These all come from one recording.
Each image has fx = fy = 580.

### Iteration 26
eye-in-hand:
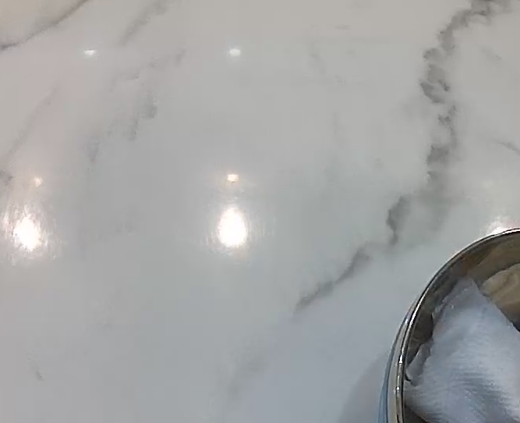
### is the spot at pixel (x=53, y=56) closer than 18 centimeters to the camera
no

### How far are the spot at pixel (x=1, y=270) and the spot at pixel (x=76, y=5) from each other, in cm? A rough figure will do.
18

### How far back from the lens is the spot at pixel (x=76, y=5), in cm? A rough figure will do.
34


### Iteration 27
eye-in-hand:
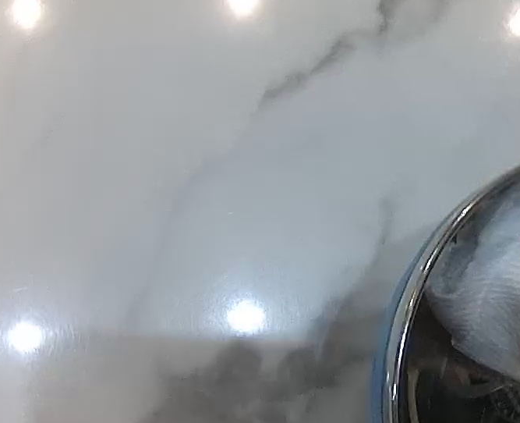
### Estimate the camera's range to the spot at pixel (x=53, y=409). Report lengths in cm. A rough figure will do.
18

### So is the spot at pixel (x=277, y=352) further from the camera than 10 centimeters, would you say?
yes

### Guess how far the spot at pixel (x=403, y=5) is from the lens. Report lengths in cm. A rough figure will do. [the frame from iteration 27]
22

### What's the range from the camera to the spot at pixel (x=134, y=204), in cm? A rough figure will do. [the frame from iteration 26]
25

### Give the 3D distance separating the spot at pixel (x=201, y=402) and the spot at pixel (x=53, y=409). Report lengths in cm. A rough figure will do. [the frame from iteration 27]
5

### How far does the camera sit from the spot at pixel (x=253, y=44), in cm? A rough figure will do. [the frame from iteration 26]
33

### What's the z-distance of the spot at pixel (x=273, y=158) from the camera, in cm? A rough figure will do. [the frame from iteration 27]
20

